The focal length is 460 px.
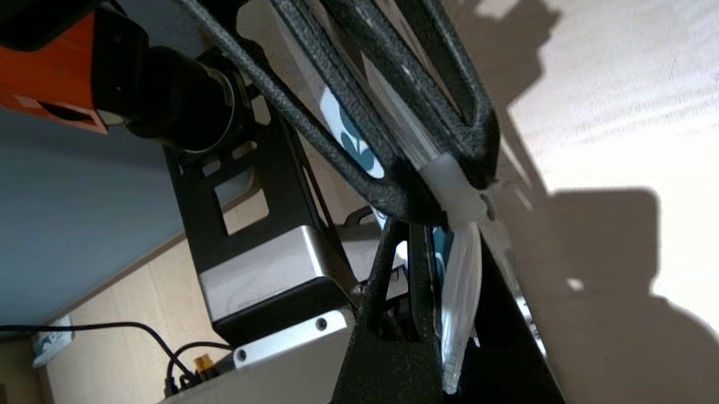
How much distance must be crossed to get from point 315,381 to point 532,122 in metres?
0.240

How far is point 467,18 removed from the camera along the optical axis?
287mm

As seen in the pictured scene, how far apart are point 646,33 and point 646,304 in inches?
5.62

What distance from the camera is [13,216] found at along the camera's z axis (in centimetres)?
104.9

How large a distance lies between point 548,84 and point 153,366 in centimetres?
166.3

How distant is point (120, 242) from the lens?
4.672 ft

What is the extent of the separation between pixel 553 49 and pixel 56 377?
7.329ft

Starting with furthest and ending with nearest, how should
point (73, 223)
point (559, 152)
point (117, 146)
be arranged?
point (73, 223) > point (117, 146) > point (559, 152)

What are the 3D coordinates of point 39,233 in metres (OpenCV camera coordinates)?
(-0.784, 0.077, 1.164)

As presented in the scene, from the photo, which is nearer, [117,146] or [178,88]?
[178,88]

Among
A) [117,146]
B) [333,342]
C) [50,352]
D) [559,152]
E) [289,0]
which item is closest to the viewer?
[289,0]

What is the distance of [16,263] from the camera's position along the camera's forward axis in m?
1.267

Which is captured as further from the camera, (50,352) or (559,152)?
(50,352)

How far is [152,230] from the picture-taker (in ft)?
4.727

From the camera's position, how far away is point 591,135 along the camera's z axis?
0.800 feet

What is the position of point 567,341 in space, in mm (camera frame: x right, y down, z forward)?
(115, 77, 245)

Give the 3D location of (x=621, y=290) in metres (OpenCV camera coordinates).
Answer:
(0.137, 0.046, 0.231)

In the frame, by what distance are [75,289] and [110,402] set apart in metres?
0.430

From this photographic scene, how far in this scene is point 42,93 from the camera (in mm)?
334

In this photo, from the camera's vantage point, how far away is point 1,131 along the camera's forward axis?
2.622 feet

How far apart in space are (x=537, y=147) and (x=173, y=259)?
158.4 cm

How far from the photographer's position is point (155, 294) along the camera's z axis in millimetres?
1664

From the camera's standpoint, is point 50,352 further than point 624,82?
Yes
